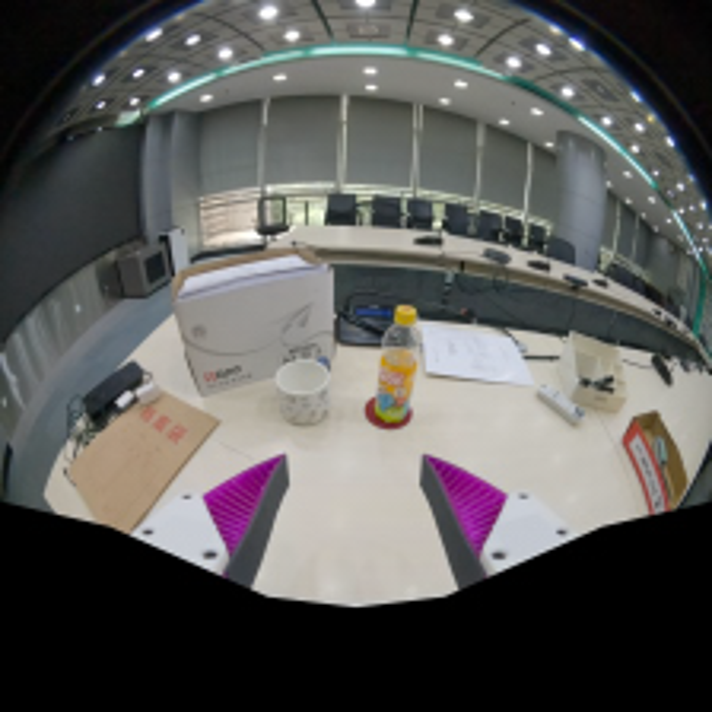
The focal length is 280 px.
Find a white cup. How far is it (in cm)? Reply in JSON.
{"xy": [309, 395], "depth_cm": 43.9}
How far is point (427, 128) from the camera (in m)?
3.763
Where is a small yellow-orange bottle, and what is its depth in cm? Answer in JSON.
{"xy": [402, 341], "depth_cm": 40.1}
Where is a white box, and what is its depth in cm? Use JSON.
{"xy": [239, 328], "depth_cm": 48.5}
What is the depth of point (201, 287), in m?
0.446
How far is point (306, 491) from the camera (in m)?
0.375
